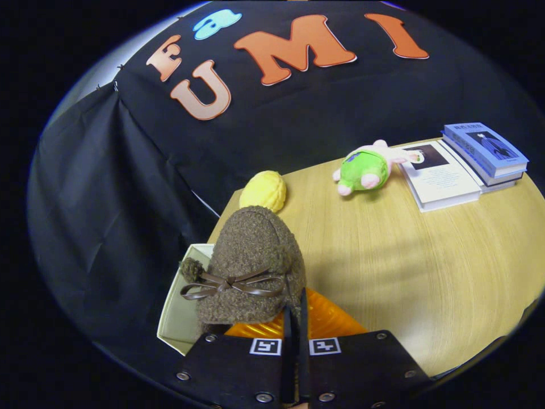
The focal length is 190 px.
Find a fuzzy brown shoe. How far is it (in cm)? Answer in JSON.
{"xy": [251, 267], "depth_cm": 12.5}
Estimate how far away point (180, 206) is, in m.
0.853
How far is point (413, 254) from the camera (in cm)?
30.4
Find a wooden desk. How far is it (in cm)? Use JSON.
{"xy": [439, 272], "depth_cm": 24.8}
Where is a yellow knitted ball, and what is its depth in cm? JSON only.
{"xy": [264, 191], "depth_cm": 53.3}
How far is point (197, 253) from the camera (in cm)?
34.6
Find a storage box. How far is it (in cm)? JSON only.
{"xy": [177, 318], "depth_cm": 24.7}
